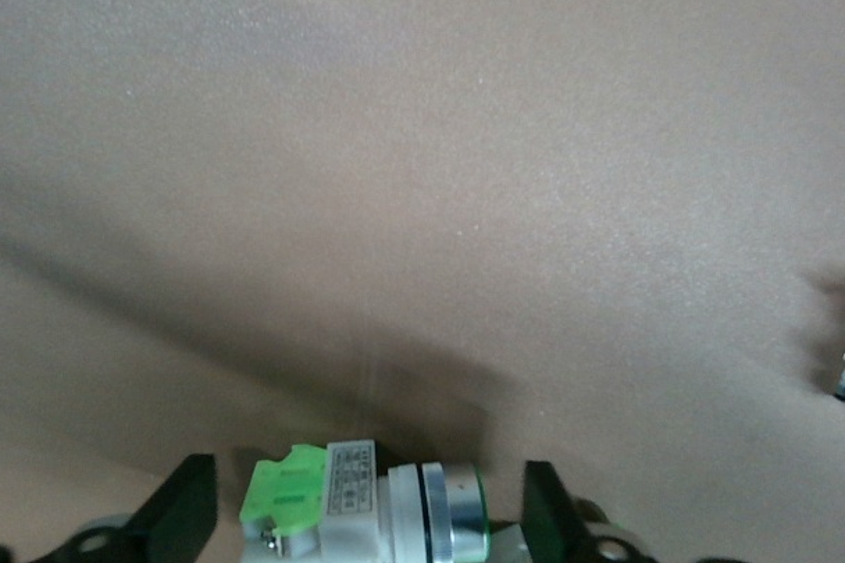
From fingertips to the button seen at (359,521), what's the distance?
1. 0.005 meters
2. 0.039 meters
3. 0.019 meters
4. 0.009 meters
2

